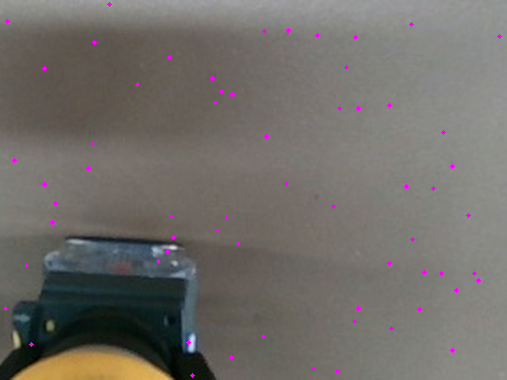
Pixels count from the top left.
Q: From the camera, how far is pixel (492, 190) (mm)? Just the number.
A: 204
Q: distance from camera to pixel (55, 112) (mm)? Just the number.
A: 181
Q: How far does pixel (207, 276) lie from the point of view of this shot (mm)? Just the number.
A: 199
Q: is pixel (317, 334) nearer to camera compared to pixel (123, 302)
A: nope
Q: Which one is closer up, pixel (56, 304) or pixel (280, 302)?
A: pixel (56, 304)
